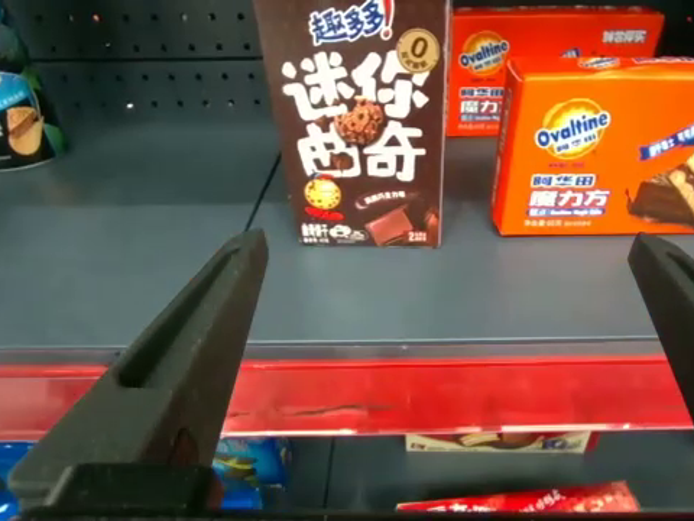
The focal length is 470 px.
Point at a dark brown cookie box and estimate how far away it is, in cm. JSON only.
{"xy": [346, 123], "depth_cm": 24.3}
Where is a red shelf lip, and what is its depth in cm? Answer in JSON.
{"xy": [437, 394], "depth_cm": 23.1}
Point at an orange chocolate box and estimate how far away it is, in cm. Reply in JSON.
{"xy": [660, 136], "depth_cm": 25.8}
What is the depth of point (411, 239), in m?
0.288
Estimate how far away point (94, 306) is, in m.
0.266
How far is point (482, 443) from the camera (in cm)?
61.7
